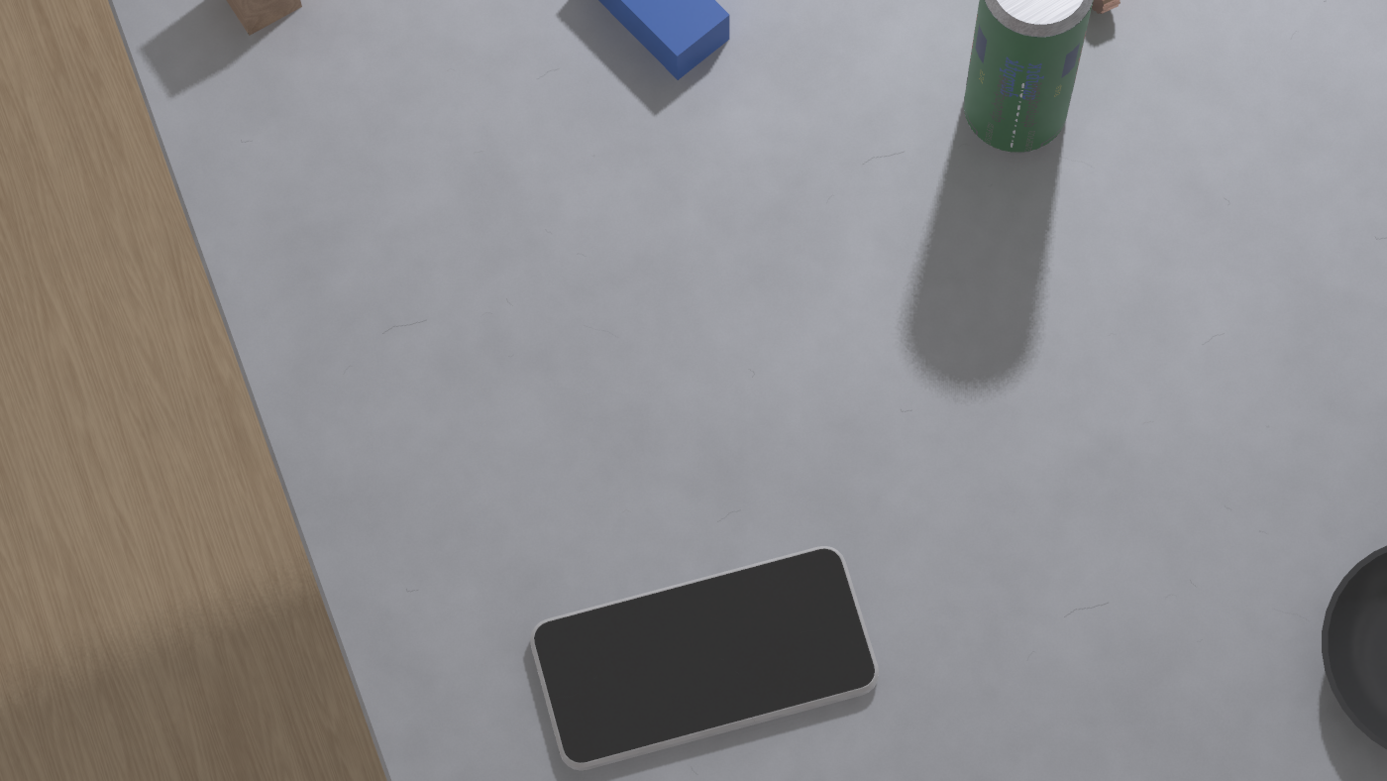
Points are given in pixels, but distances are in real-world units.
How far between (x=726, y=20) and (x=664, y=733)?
1.217ft

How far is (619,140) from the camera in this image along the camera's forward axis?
1645mm

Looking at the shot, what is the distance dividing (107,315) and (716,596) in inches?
40.26

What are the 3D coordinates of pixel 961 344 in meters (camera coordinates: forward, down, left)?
(1.602, -0.023, -0.133)

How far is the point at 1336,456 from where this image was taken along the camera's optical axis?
5.181ft

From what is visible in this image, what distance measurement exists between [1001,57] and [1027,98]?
0.121 feet

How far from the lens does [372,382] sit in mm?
1597

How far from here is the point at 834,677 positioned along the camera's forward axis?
1.532 m

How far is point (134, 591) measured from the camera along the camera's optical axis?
236.9 centimetres

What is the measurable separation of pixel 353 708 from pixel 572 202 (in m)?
0.796

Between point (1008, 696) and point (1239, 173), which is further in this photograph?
point (1239, 173)

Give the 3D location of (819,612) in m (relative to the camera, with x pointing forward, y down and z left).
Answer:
(1.543, 0.106, -0.060)

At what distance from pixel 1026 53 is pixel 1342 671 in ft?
1.076

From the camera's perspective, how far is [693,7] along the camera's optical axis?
5.389 ft

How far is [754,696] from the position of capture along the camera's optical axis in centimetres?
152.8

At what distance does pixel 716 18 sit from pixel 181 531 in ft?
2.921

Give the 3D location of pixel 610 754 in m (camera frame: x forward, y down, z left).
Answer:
(1.518, 0.171, 0.039)

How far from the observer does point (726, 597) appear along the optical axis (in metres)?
1.547

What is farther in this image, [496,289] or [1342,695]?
[496,289]

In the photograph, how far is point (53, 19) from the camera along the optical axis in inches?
100.11
